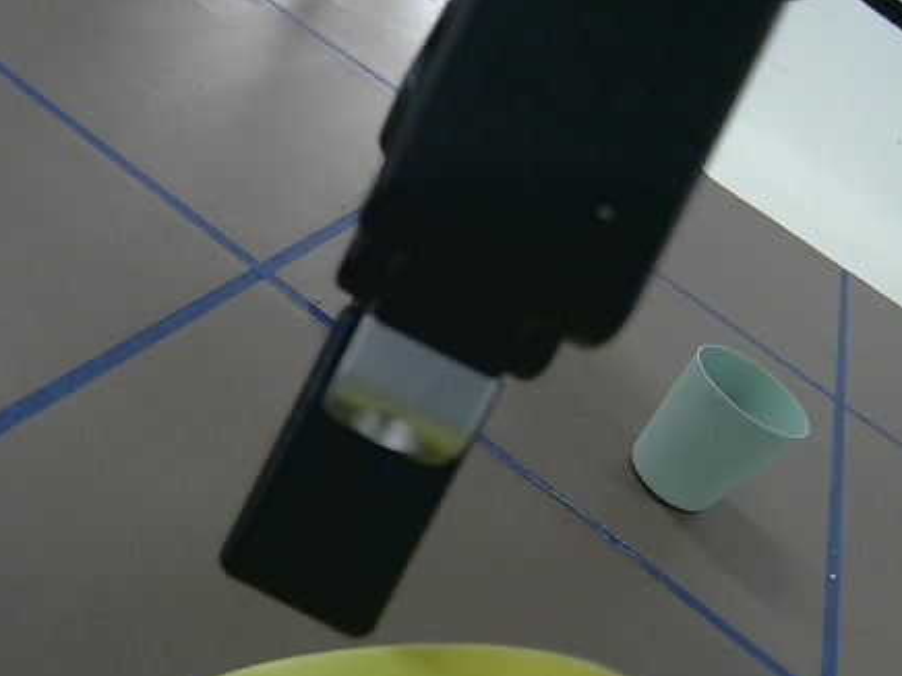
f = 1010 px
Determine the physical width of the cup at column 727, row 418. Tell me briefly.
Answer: Somewhere near 69 mm.
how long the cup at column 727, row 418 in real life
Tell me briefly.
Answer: About 98 mm, I think.
